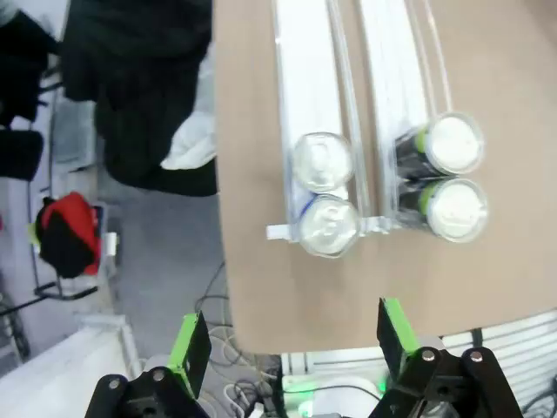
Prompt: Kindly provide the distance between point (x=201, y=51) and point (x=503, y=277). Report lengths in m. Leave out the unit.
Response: 0.835

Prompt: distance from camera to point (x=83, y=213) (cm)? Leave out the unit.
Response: 118.2

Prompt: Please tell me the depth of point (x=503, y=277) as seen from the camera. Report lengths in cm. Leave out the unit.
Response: 38.2

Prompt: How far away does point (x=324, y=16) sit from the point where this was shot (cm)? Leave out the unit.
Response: 36.6

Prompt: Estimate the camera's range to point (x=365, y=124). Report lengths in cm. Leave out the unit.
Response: 37.8

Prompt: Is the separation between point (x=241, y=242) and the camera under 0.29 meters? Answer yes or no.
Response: no

